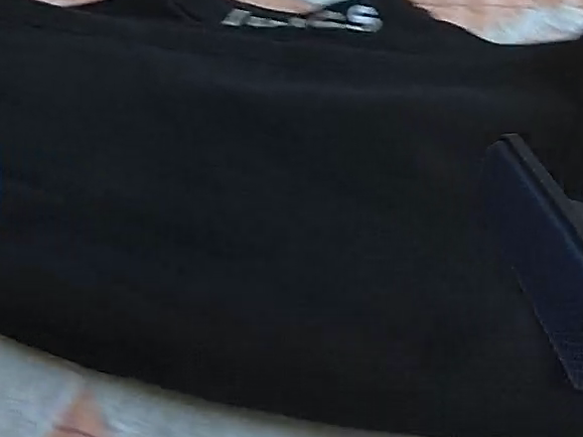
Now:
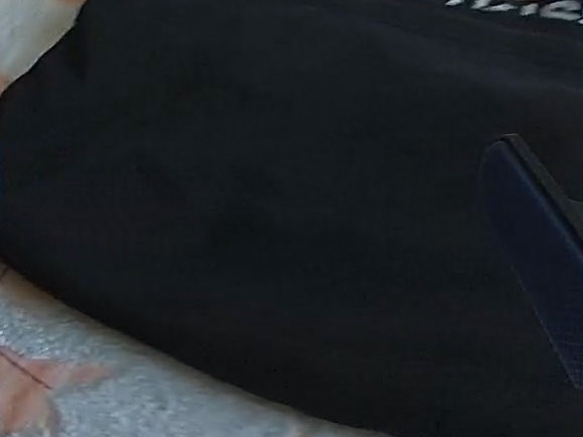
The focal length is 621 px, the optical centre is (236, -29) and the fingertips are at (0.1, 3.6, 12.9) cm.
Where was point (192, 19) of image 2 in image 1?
[3, 58]
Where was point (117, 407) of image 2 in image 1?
out of view
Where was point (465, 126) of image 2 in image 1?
[214, 129]
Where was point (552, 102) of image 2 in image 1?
[301, 100]
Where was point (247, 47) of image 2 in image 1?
[43, 76]
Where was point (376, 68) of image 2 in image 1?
[147, 85]
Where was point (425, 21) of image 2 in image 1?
[196, 42]
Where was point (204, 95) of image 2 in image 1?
[8, 118]
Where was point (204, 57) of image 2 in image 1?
[11, 88]
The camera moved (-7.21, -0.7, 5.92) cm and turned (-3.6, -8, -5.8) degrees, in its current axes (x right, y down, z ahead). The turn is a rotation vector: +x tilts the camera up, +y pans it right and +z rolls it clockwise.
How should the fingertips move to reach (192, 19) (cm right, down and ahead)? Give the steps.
Match in image 1: (3, 58)
Lens distortion: too large to triangulate
Estimated depth ~ 31.5 cm
Right of the camera = (x - centre x) * depth / focal length = (192 - 236) * 31.5 / 621 = -2.2 cm
Down from the camera = (y - centre y) * depth / focal length = (19 - (-29)) * 31.5 / 621 = 2.4 cm
From the fingertips = (right, down, depth) - fingertips = (-2.2, 2.4, 31.5) - (0.1, 3.6, 12.9) = (-2.3, -1.2, 18.6) cm
Between the fingers? no
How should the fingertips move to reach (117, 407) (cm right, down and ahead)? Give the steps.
Match in image 1: out of view, so can't triangulate
Estimated depth ~ 18.3 cm
Right of the camera ~ -4.4 cm
Down from the camera ~ 16.0 cm
From the fingertips = (right, down, depth) - fingertips = (-4.4, 16.0, 18.3) - (0.1, 3.6, 12.9) = (-4.5, 12.4, 5.4) cm
Between the fingers? no
